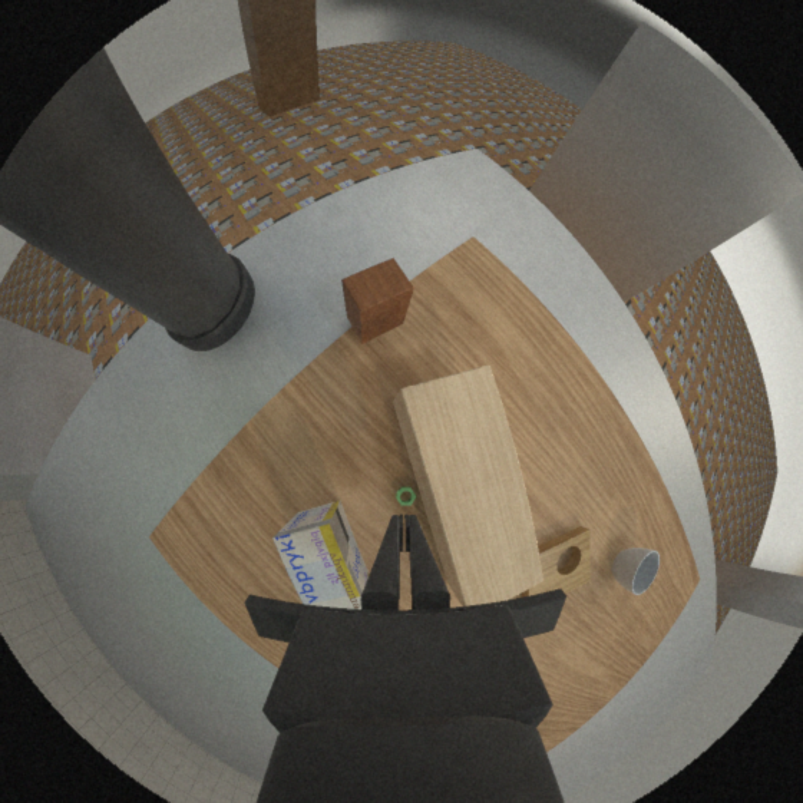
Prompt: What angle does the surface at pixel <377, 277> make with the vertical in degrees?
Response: 90 degrees

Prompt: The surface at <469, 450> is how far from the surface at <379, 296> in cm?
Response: 11 cm

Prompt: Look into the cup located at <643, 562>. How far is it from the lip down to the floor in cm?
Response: 4 cm

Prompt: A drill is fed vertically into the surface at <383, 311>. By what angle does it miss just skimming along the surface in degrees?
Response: 0 degrees

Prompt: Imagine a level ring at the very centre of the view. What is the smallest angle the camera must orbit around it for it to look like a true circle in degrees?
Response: 10 degrees

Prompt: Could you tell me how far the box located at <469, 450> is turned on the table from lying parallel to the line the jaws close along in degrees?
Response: 74 degrees

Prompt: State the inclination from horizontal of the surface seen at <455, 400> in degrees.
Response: 0 degrees

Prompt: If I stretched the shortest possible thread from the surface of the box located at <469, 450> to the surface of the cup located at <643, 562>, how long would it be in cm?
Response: 14 cm

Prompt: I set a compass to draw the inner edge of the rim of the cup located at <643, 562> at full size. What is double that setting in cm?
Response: 5 cm

